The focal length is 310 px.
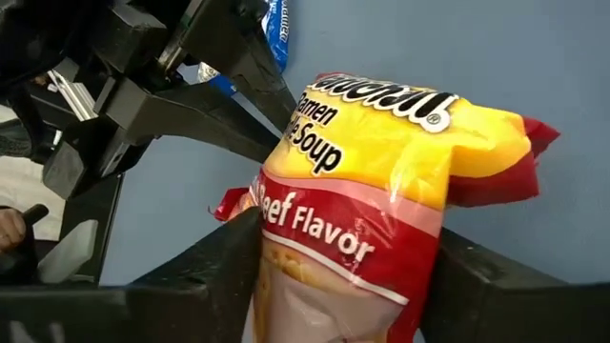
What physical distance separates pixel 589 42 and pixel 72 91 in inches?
18.14

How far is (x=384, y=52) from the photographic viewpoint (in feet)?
0.545

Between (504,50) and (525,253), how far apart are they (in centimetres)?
7.9

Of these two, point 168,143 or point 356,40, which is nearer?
point 356,40

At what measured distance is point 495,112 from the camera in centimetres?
7.5

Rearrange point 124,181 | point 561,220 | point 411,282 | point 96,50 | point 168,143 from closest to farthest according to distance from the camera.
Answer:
point 411,282 < point 561,220 < point 96,50 < point 168,143 < point 124,181

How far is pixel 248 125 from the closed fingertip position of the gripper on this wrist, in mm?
64

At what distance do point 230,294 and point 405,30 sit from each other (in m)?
0.153

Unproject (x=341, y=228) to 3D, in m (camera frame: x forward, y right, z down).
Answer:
(0.076, 0.009, 0.014)

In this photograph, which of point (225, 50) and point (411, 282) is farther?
point (225, 50)

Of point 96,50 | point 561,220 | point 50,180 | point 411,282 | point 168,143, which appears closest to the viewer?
point 411,282

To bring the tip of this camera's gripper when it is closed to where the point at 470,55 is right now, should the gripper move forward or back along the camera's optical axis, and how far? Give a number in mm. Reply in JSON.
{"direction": "forward", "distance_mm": 24}

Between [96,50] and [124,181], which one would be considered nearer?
[96,50]

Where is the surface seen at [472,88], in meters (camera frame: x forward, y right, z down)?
(0.127, 0.069, -0.034)

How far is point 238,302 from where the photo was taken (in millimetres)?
79

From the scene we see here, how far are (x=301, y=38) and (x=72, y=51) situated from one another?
0.479ft

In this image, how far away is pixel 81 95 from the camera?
0.374 meters

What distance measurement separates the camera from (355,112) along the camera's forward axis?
0.090m

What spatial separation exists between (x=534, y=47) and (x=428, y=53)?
42mm

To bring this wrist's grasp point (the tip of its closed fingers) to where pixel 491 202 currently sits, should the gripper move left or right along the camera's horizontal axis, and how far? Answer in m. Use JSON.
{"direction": "right", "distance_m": 0.040}

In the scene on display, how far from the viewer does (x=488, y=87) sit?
0.123m

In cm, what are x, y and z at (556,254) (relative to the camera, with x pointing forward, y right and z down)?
(9.3, 7.6, 2.5)

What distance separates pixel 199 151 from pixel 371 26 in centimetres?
16.8

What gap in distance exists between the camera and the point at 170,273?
0.204 ft

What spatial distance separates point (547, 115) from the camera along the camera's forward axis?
0.106 metres

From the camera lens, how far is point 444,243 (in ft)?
0.253

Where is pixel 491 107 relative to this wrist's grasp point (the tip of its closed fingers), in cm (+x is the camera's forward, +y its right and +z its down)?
(1.1, 6.2, -4.3)
